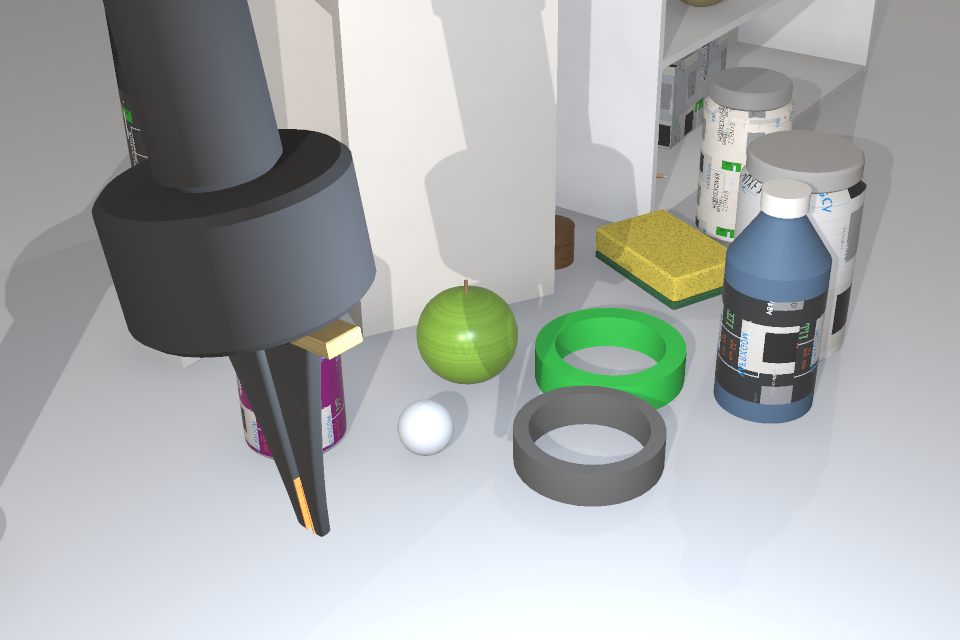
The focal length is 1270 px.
* **spatial distance the bottle at (773, 310) to the point at (654, 293):** 19.2 cm
* **farther target (the sponge at (664, 257), the bottle at (773, 310)):** the sponge
* **the point at (297, 93) z-depth:** 112.8 cm
* **distance from camera to the point at (315, 53):** 111.7 cm
* **further back: the point at (654, 293) or the point at (94, 184):** the point at (94, 184)
* **farther from lens, the point at (30, 23) or the point at (443, 292):** the point at (30, 23)
* **the point at (297, 93) → the sponge at (664, 257) length:** 37.5 cm
